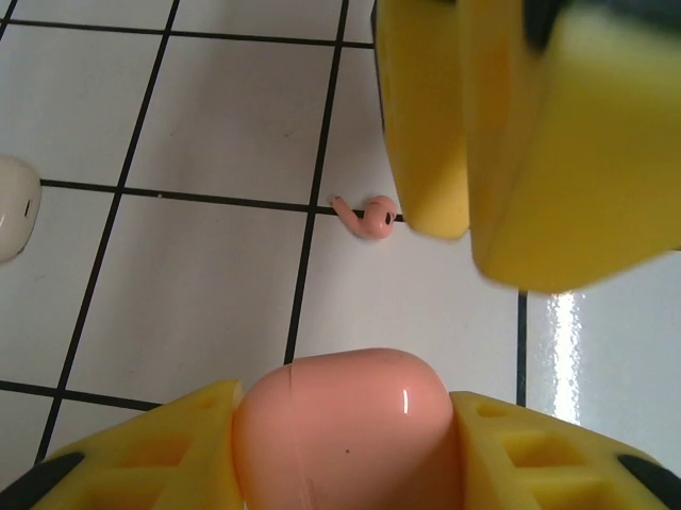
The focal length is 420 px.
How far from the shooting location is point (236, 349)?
0.616 feet

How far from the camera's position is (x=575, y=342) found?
0.595ft

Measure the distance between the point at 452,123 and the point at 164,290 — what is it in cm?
15.7

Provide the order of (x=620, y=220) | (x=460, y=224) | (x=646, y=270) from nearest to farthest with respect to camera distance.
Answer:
1. (x=620, y=220)
2. (x=460, y=224)
3. (x=646, y=270)

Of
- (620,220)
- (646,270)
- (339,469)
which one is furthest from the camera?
(646,270)

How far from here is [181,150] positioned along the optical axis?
0.218 m

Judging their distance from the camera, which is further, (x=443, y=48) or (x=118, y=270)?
(x=118, y=270)

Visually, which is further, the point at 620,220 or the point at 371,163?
the point at 371,163

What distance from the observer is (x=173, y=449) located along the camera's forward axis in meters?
0.068

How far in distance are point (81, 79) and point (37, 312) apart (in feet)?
0.434

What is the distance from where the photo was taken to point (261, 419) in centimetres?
7.6

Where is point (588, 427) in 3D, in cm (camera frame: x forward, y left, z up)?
(17.2, -10.3, -7.0)

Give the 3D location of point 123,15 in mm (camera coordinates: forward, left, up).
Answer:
(246, 127, 143)

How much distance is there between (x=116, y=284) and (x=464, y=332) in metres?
0.163

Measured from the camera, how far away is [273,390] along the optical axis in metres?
0.079

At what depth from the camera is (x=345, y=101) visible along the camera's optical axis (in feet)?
0.726

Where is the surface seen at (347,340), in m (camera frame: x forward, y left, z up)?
(0.186, -0.004, -0.037)

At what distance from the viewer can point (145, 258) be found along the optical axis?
0.202 m

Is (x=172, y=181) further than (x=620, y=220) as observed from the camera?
Yes

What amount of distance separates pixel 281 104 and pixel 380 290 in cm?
11.2

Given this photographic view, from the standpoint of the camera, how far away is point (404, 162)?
0.325ft

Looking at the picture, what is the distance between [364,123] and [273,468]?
17.9 centimetres

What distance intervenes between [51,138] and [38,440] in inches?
5.98
